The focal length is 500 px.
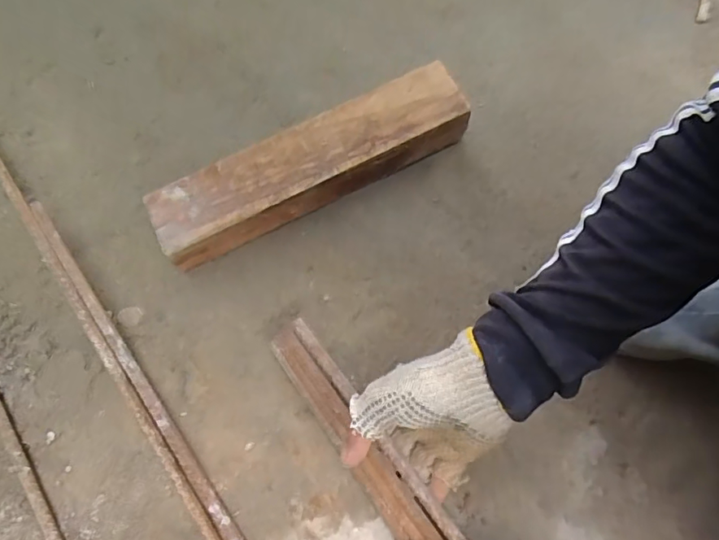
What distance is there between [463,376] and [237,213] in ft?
0.904

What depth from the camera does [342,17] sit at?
0.627m

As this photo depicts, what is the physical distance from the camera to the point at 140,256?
0.554m

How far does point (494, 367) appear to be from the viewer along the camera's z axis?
338mm

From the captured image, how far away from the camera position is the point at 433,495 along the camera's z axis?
0.417 metres

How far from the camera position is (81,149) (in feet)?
1.946

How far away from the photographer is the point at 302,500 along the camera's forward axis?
455 millimetres

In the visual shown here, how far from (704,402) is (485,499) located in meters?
0.249

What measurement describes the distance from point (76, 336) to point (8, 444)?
11.2 cm

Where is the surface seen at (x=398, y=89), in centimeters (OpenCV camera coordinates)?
(4.1, -19.2, 53.4)

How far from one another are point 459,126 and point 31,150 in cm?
49.5

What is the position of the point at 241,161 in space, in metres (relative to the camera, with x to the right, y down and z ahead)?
(-0.121, -0.111, 0.515)

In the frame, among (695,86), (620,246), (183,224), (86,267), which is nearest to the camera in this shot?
(620,246)

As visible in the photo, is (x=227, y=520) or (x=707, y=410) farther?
(x=707, y=410)

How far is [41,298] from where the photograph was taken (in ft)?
1.785

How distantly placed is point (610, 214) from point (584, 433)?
0.829 feet

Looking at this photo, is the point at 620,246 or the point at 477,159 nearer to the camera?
the point at 620,246

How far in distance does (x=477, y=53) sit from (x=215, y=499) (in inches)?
22.91

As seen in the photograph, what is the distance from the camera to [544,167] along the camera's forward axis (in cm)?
58.9

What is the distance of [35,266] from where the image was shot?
1.831ft

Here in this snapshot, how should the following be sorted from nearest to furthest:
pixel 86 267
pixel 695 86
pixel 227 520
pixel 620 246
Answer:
pixel 620 246 < pixel 227 520 < pixel 86 267 < pixel 695 86

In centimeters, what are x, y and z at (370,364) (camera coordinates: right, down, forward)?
(1.1, 9.3, 49.5)
